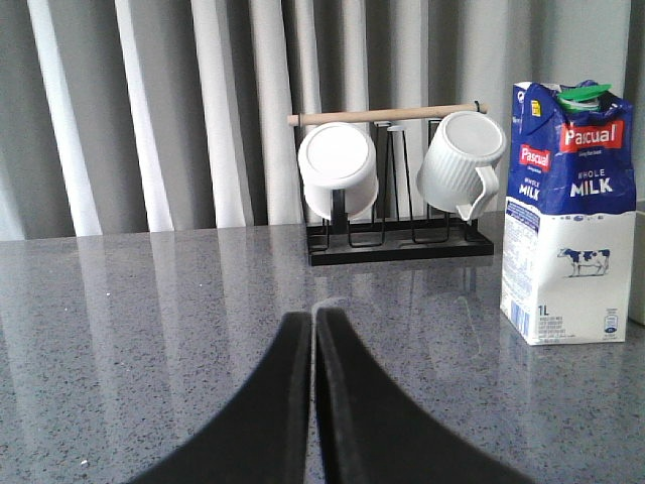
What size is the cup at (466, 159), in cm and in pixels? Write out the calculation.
True size ≈ 11.7 cm
Edge pixels: (445, 211), (485, 116)
Apparent size = √((485 - 445)² + (211 - 116)²) = 103 px
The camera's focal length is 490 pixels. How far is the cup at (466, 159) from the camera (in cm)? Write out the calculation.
Depth = focal length · true size / apparent size = 490 · 11.7 / 103 = 55.7 cm
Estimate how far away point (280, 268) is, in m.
0.60
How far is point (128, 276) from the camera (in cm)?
60.6
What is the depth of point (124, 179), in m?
0.79
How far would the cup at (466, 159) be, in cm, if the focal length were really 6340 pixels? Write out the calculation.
Depth = focal length · true size / apparent size = 6340 · 11.7 / 103 = 720.2 cm
